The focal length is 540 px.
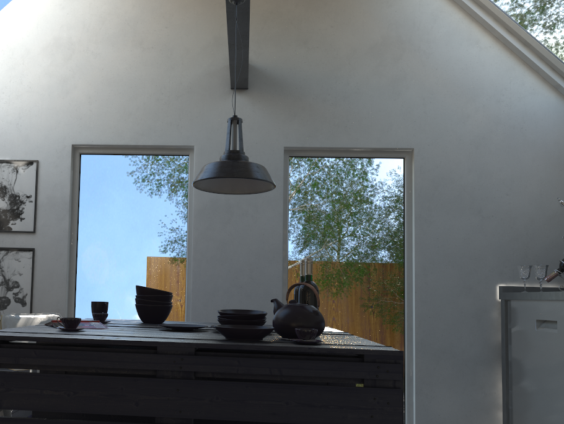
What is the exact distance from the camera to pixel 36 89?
4.24 meters

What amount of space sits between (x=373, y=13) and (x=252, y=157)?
1.47m

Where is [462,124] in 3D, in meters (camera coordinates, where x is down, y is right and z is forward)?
(-0.65, 1.35, 4.42)

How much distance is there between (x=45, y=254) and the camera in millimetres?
4034

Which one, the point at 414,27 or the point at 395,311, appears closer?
the point at 395,311

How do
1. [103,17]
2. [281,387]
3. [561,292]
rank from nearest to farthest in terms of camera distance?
[281,387], [561,292], [103,17]

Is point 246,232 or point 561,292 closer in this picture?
point 561,292

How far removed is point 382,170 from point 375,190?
0.16m

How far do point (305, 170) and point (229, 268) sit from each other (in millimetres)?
981

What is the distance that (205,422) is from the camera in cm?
235

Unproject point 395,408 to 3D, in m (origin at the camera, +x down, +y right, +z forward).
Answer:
(0.64, 0.36, 1.78)

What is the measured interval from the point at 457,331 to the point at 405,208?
99cm

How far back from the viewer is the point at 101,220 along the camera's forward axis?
4200 mm

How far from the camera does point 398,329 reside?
4.22 meters

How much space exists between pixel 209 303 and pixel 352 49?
2.27 metres

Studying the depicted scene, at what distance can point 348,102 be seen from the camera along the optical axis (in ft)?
14.4

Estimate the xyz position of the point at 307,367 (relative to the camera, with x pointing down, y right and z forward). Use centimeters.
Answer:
(51, 8, 178)

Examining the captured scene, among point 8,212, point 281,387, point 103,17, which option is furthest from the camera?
point 103,17

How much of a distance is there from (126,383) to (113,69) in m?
3.20

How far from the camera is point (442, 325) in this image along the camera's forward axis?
417 centimetres

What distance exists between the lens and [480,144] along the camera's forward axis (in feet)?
14.5

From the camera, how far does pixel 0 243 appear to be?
4.02 m
